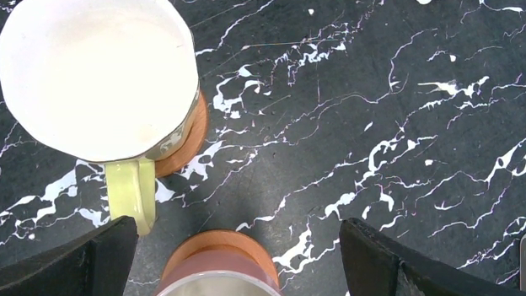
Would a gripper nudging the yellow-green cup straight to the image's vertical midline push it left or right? right
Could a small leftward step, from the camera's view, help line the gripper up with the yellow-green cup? yes
